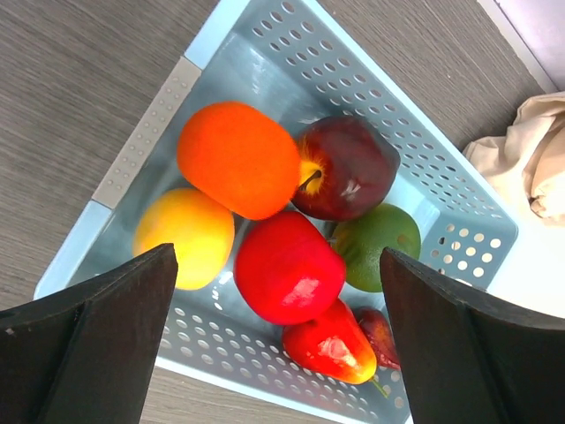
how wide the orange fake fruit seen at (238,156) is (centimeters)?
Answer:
7.4 centimeters
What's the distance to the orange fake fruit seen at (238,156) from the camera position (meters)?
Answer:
0.196 meters
